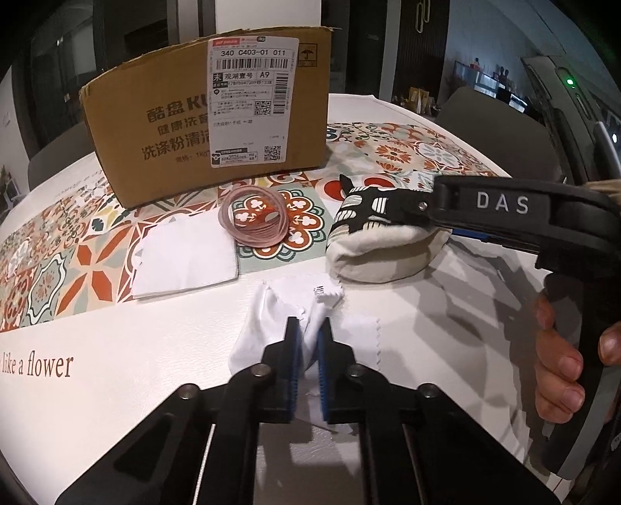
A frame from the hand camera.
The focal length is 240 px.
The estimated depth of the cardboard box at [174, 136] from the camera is 16.6 cm.
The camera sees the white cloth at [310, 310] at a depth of 13.2 cm.
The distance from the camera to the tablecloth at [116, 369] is 10.3 cm.
